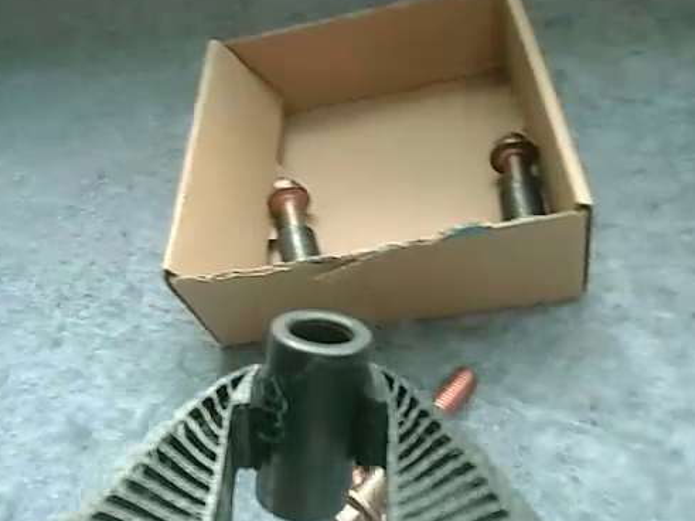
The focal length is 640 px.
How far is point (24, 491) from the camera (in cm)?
25.4
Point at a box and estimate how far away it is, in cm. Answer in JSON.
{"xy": [381, 106], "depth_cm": 34.7}
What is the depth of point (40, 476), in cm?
25.7
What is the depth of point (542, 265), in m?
0.229
